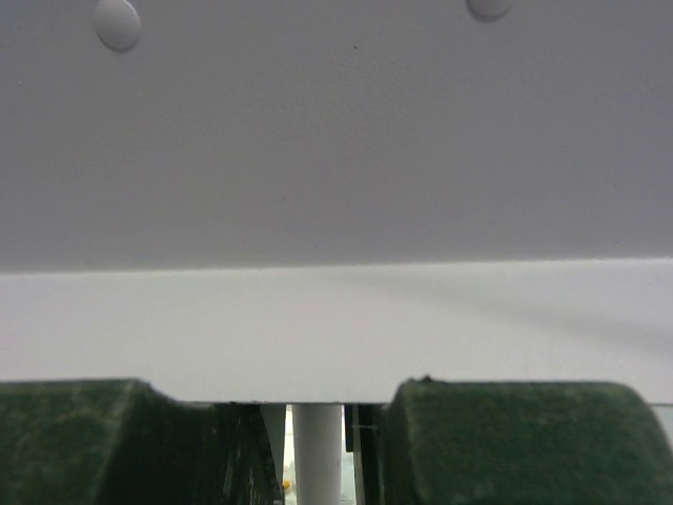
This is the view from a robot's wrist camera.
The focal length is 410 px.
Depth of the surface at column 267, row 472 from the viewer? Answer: About 9.2 cm.
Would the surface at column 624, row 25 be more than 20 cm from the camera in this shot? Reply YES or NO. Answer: NO.
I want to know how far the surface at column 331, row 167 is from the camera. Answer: About 8.2 cm.
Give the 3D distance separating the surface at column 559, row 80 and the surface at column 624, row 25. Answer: About 1.3 cm.
